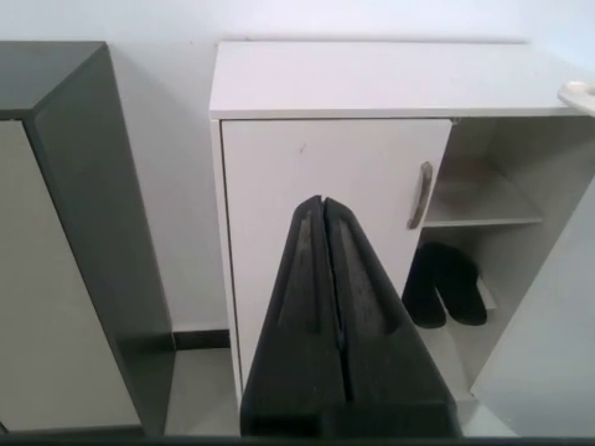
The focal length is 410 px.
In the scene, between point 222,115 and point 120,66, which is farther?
point 120,66

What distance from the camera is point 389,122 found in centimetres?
45.4

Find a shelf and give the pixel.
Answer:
[490, 212]

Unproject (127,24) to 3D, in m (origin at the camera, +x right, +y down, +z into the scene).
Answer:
(-0.260, -0.304, 0.615)

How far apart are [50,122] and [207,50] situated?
290mm

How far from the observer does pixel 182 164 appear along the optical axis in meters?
0.756

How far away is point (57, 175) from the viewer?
464 mm

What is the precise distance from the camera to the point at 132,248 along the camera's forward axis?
720mm

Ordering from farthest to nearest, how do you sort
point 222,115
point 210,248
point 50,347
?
point 210,248
point 50,347
point 222,115

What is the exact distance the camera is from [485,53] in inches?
25.08

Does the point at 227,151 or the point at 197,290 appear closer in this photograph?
the point at 227,151

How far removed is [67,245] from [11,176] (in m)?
0.108

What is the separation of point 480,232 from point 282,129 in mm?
529

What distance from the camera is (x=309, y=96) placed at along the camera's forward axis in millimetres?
460

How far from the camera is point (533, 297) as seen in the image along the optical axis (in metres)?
0.666

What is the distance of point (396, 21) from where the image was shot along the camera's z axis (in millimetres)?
655

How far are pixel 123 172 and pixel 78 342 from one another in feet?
0.926

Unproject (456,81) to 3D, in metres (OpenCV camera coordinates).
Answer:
(0.203, -0.181, 0.522)
